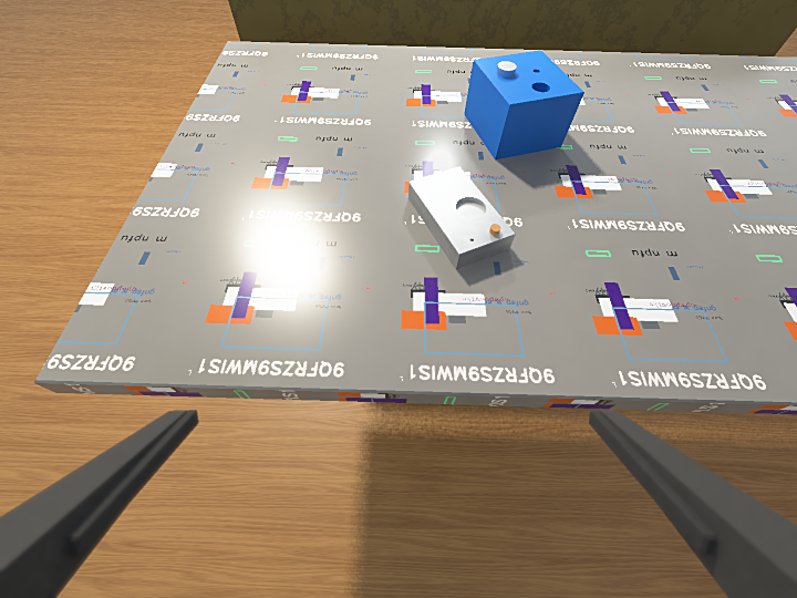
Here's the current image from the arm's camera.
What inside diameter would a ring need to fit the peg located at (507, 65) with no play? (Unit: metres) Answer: 0.023
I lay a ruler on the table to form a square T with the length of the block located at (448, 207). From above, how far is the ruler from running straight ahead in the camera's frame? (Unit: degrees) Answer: 65
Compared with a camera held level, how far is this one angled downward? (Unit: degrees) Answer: 57
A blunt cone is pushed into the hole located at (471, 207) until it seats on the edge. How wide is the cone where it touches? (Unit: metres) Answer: 0.034
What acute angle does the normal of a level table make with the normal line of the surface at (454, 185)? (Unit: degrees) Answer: 0
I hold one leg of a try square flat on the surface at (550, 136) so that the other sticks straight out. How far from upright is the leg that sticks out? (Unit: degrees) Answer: 90
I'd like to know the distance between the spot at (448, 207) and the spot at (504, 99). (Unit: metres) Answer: 0.155
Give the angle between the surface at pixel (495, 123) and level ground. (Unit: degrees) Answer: 90
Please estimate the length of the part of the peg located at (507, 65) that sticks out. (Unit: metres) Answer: 0.008
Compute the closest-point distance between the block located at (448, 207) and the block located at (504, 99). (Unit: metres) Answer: 0.072
